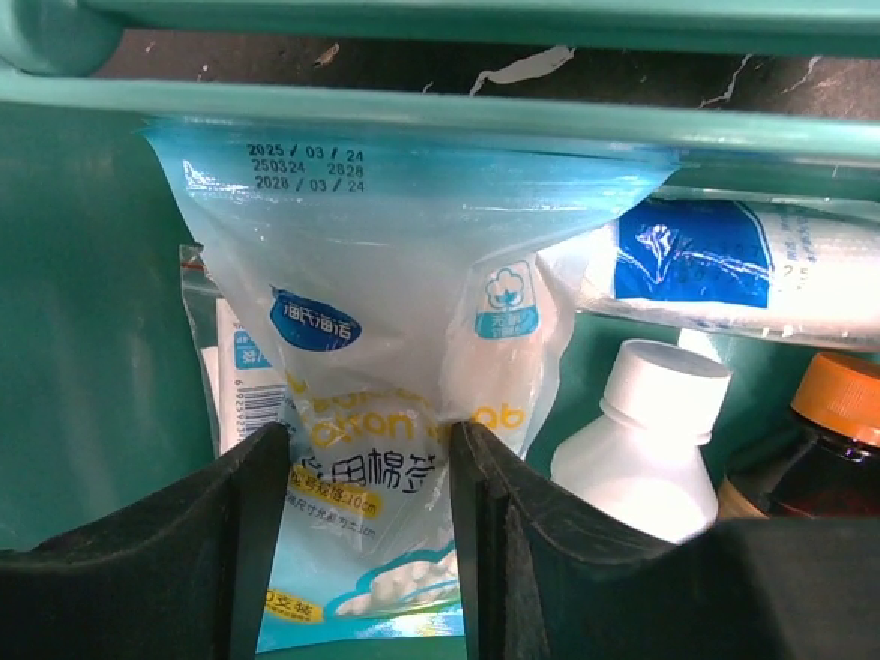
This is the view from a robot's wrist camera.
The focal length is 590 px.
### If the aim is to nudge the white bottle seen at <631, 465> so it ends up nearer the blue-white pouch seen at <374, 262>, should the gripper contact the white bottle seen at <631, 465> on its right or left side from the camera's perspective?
Right.

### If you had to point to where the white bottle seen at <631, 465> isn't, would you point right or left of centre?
Left.

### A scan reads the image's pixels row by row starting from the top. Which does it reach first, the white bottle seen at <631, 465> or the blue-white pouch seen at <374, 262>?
The blue-white pouch.

